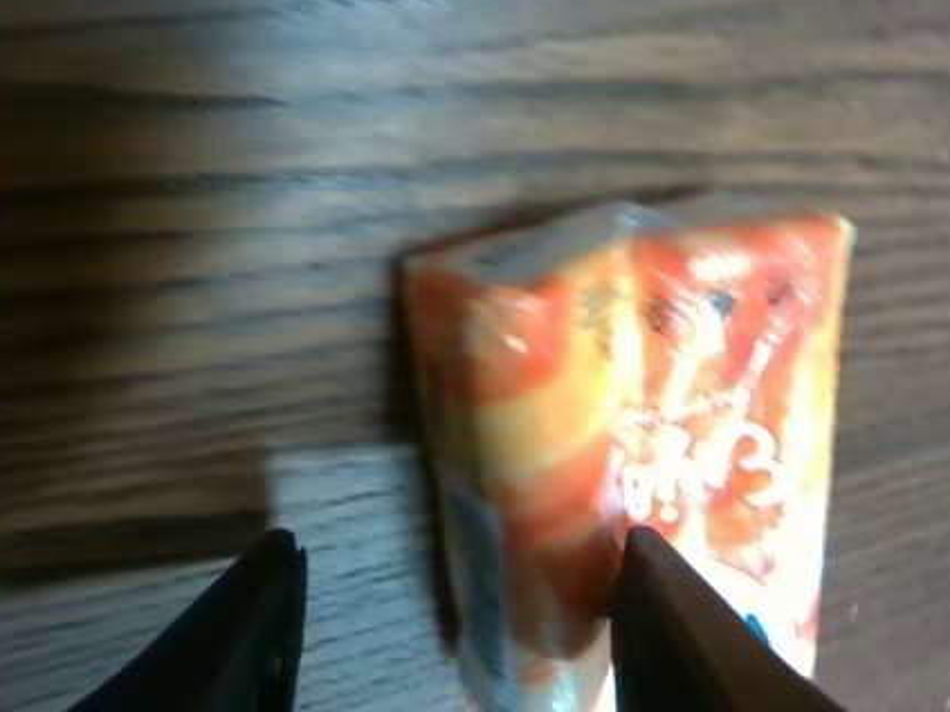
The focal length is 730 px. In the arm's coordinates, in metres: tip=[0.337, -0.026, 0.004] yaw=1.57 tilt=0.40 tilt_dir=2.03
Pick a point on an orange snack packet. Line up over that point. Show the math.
Orange snack packet: at (627, 329)
Where the gripper would land: (426, 544)
Offset right in the image ≈ 0.023 m
Offset up in the image ≈ 0.032 m
Image right, in the arm's axes = (cos(yaw), sin(yaw)) = (cos(1.57), sin(1.57)) = (0.001, 1.000)
Image up, in the arm's axes = (-sin(yaw), cos(yaw)) = (-1.000, 0.001)
Move = offset right * image right + offset up * image up = 0.023 * (0.001, 1.000) + 0.032 * (-1.000, 0.001) = (-0.032, 0.023) m
New position = tip + move = (0.337, -0.026) + (-0.032, 0.023) = (0.305, -0.003) m
Distance to move = sqrt((-0.032)^2 + 0.023^2) = 0.039 m
Lined up before the move (within 0.02 m)? 0.039 >= 0.02, so no
